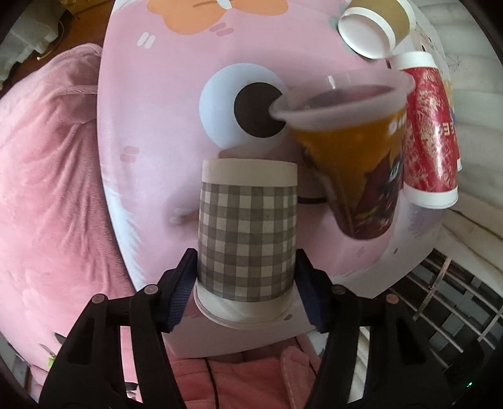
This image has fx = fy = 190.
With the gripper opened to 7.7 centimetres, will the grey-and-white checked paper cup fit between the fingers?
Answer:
Yes.
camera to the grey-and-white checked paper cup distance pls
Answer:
9.0 centimetres.
